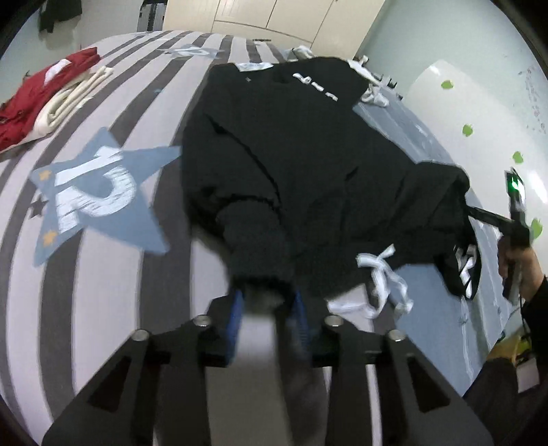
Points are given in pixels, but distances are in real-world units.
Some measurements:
<question>Measure the straight-line distance from the spot at pixel [421, 123] to the spot at pixel [331, 71].</question>
<answer>About 88.3 cm</answer>
<question>Locate the bed and estimate the distance from the camera (cm).</question>
<answer>[102, 308], 12.2 cm</answer>
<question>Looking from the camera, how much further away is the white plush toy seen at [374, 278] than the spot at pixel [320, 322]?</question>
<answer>I can't spot any white plush toy.</answer>
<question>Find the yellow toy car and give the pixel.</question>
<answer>I'd need a view that shows the yellow toy car, and this one doesn't.</answer>
